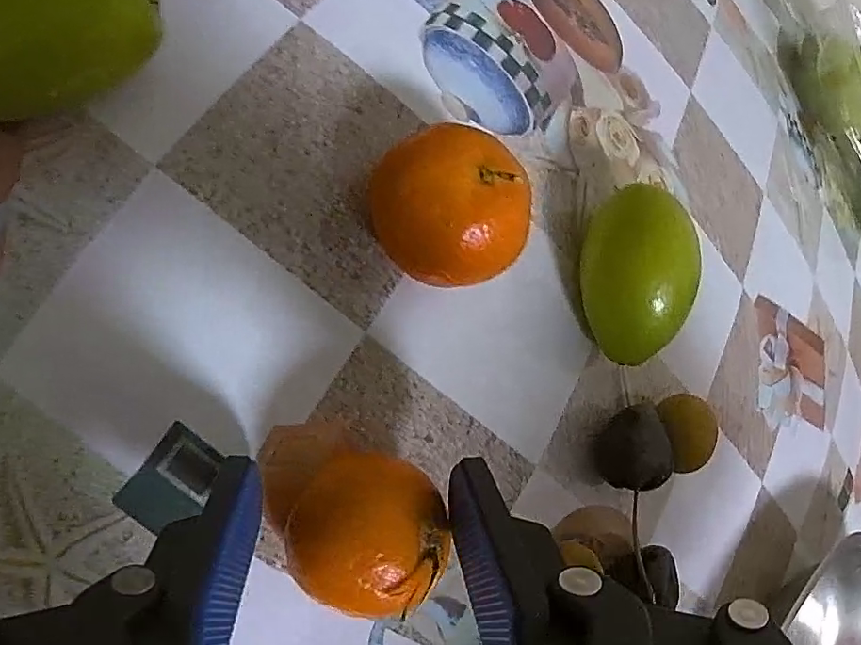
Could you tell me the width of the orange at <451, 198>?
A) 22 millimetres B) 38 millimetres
B)
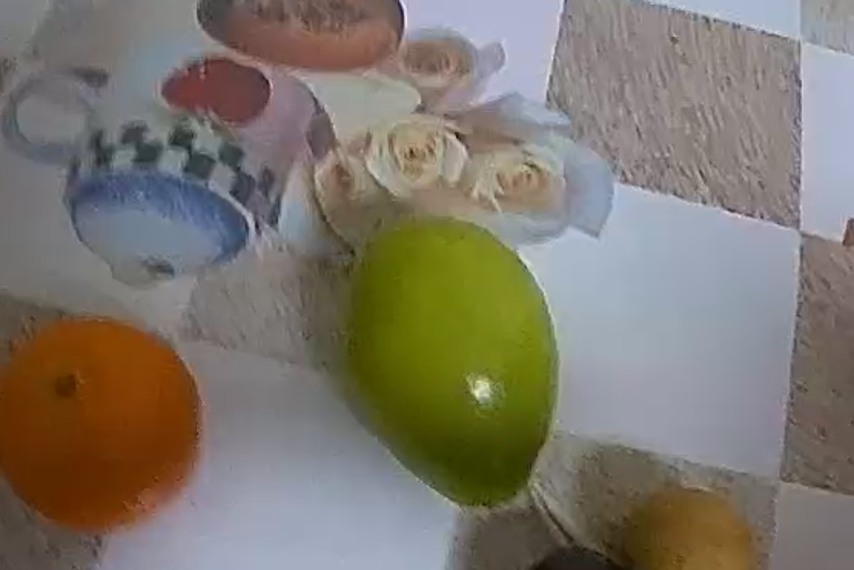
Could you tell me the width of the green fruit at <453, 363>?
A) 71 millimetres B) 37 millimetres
B)
